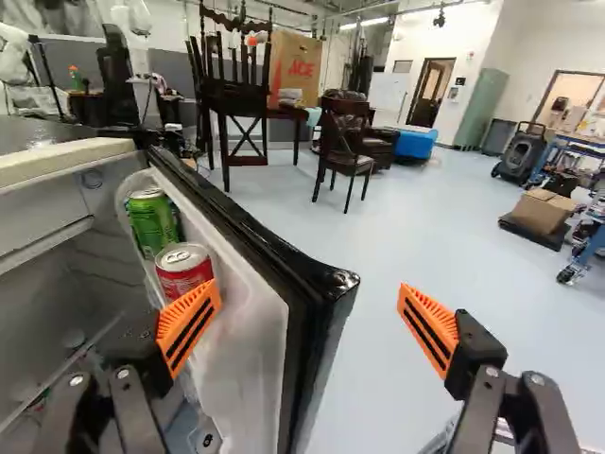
In this image, the depth of the point at x=466, y=32 is roughly 5.19 m.
In this image, the depth of the point at x=511, y=165 is roughly 3.76 m.
The front-to-back separation from the point at x=138, y=443 back to the point at x=448, y=145 is 6.13 m.
